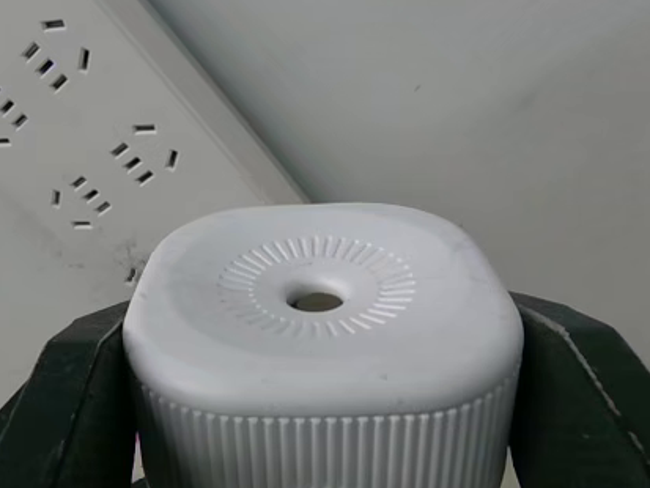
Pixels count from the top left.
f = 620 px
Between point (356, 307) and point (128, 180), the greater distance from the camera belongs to point (128, 180).
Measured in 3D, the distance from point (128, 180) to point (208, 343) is 15.4 centimetres.
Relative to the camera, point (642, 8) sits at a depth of 17.6 centimetres.
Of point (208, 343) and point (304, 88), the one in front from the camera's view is point (208, 343).
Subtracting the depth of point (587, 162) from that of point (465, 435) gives -13.4 centimetres.
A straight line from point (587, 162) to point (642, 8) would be 5.1 centimetres long.
